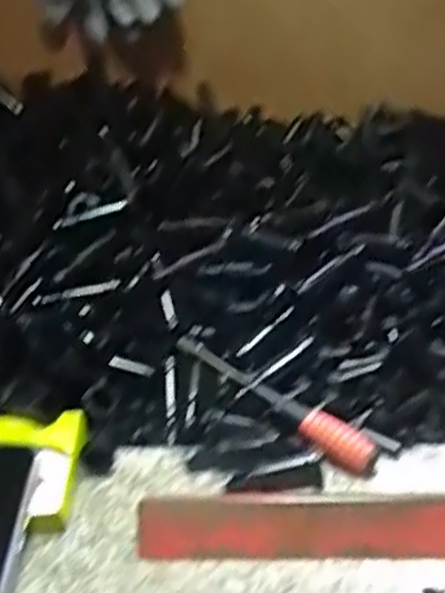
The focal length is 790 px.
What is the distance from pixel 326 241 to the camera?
616 mm

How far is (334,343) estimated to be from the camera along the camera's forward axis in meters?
0.577

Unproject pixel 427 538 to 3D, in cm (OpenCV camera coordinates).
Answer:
(12.4, 14.6, 46.3)

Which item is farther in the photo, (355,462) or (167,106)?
(167,106)

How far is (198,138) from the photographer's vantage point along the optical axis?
2.360ft

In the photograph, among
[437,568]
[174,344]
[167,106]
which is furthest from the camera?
[167,106]

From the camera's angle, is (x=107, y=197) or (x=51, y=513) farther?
(x=107, y=197)

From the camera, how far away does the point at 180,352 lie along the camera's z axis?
0.581m

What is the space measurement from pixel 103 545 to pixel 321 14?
51.2 centimetres

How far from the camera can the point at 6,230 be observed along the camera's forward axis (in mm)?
654

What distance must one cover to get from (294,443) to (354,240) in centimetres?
17.9

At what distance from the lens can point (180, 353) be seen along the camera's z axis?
0.581 meters

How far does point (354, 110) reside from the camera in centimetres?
78.8

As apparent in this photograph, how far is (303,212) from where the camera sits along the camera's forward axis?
25.16 inches

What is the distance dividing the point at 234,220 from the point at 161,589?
1.046ft

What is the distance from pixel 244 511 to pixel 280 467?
1.77 inches

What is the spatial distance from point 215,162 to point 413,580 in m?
0.400

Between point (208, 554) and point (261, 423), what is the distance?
0.361ft

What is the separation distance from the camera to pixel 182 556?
476mm

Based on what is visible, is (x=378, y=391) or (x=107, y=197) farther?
(x=107, y=197)

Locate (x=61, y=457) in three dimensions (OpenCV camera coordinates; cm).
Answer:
(-11.1, 11.1, 53.5)

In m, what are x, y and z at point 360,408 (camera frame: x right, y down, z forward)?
(0.098, 0.079, 0.551)

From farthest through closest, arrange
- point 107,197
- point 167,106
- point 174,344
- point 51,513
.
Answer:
point 167,106
point 107,197
point 174,344
point 51,513
